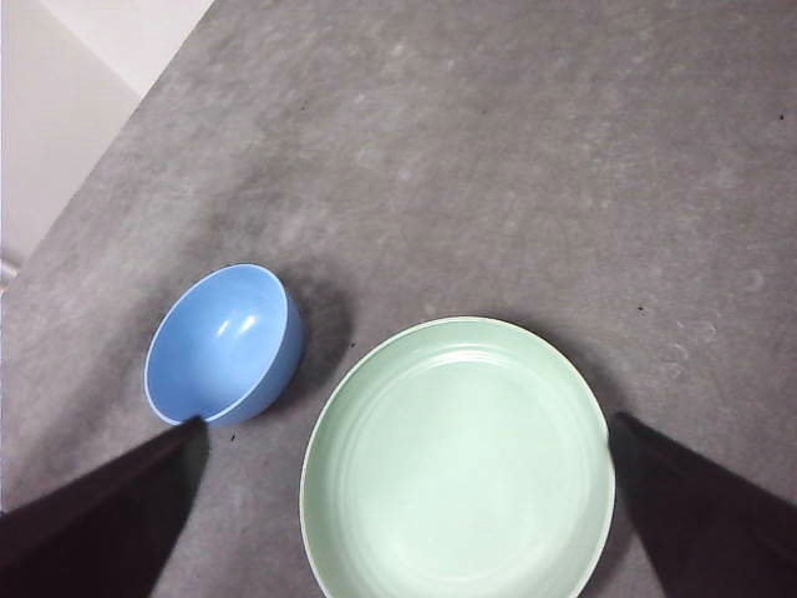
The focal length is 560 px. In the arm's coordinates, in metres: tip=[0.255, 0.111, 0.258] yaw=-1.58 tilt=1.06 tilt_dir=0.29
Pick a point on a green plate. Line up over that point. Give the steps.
Green plate: at (457, 474)
Spot straight below the gripper: (616, 589)
Gap right in the picture ≈ -0.082 m
Gap up in the picture ≈ 0.067 m
Picture right, in the arm's axes = (cos(yaw), sin(yaw)) = (cos(-1.58), sin(-1.58)) = (-0.009, -1.000)
Picture up, in the arm's axes = (-sin(yaw), cos(yaw)) = (1.000, -0.009)
Move = gap right * picture right + gap up * picture up = -0.082 * (-0.009, -1.000) + 0.067 * (1.000, -0.009) = (0.068, 0.081) m
New position = tip + move = (0.255, 0.111) + (0.068, 0.081) = (0.323, 0.192) m
Distance to move = sqrt(0.068^2 + 0.081^2) = 0.106 m
Lined up before the move (within 0.02 m)? 0.106 >= 0.02, so no
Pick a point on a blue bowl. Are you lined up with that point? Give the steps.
Blue bowl: at (228, 343)
Spot straight below the gripper: (616, 589)
Gap right in the picture ≈ -0.285 m
Gap up in the picture ≈ 0.207 m
Picture right, in the arm's axes = (cos(yaw), sin(yaw)) = (cos(-1.58), sin(-1.58)) = (-0.009, -1.000)
Picture up, in the arm's axes = (-sin(yaw), cos(yaw)) = (1.000, -0.009)
Move = gap right * picture right + gap up * picture up = -0.285 * (-0.009, -1.000) + 0.207 * (1.000, -0.009) = (0.210, 0.283) m
New position = tip + move = (0.255, 0.111) + (0.210, 0.283) = (0.465, 0.394) m
Distance to move = sqrt(0.210^2 + 0.283^2) = 0.352 m
Lined up (within 0.02 m)? 0.352 >= 0.02, so no
